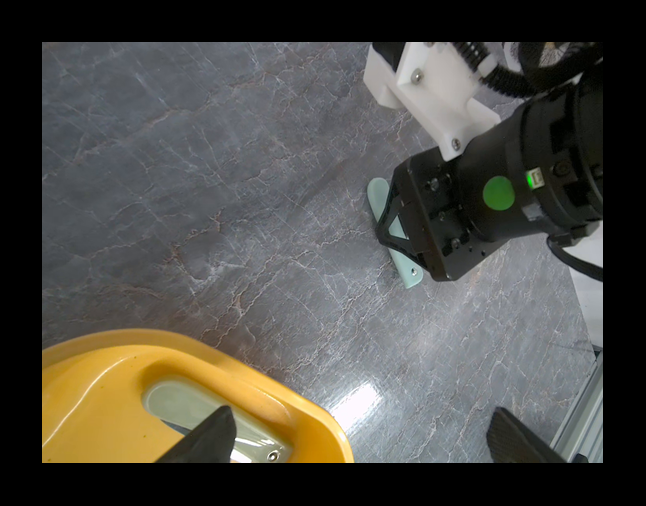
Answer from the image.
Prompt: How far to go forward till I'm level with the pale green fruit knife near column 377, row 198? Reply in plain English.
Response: Ignoring sideways offset, the pale green fruit knife near column 377, row 198 is ahead of the fingertips along the gripper's pointing direction by 0.174 m.

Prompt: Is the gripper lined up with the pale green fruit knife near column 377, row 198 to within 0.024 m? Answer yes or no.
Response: no

